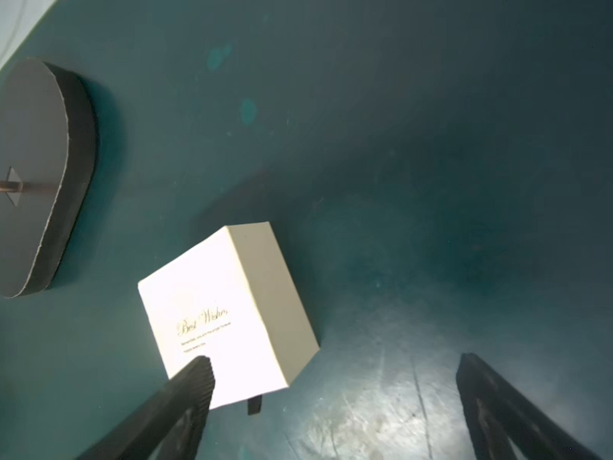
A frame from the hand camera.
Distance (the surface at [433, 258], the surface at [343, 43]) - 4.7 inches
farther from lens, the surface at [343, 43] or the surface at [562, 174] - The surface at [343, 43]
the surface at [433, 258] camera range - 5.0 inches
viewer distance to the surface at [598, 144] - 3.7 inches
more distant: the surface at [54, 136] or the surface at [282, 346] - The surface at [54, 136]
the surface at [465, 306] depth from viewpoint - 4.8 inches
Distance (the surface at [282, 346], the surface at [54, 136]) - 10.2 inches
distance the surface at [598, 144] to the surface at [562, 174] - 0.6 inches
